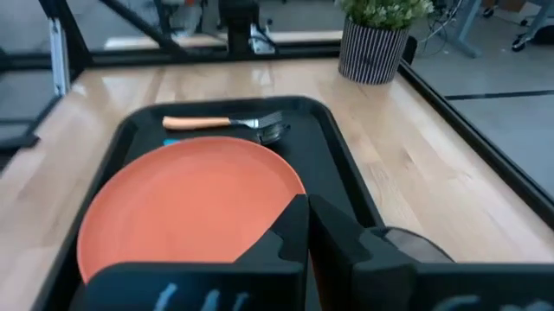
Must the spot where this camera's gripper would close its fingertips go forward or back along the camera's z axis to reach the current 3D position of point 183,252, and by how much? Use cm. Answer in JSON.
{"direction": "forward", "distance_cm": 19.3}

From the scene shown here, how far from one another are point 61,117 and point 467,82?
3.015 meters

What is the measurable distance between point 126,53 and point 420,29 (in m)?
3.840

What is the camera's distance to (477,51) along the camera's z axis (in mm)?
3072

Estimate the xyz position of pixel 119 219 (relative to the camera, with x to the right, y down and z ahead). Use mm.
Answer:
(-183, 71, 319)

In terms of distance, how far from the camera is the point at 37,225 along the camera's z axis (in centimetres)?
33.4

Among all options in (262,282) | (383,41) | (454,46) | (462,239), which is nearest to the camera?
(262,282)

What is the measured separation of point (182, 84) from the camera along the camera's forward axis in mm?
597

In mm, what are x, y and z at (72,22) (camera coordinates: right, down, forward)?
(-437, -288, 583)

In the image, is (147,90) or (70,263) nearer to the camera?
(70,263)

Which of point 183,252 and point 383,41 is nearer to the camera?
point 183,252

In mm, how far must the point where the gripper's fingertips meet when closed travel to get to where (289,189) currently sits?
239

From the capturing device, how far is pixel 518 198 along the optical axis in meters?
0.375

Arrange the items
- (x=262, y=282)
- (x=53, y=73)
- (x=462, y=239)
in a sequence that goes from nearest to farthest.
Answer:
(x=262, y=282) < (x=462, y=239) < (x=53, y=73)

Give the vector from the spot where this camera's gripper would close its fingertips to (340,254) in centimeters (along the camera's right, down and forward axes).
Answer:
(0.4, 0.4, -4.5)

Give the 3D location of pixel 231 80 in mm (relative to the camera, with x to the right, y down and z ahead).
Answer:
(-104, -169, 610)

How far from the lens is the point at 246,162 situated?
387 millimetres

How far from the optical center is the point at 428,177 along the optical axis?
15.93 inches

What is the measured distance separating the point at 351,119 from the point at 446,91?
2.405m

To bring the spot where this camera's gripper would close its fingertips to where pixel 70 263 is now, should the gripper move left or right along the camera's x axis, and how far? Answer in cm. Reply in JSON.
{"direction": "left", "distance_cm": 22.4}

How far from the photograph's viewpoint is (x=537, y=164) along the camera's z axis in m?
1.753

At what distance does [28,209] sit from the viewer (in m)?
0.350

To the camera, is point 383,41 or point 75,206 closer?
point 75,206

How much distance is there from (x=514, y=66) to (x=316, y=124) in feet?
11.069

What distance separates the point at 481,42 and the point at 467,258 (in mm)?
3981

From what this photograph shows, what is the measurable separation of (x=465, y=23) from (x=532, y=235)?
12.052 feet

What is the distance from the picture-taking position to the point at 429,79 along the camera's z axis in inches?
102.59
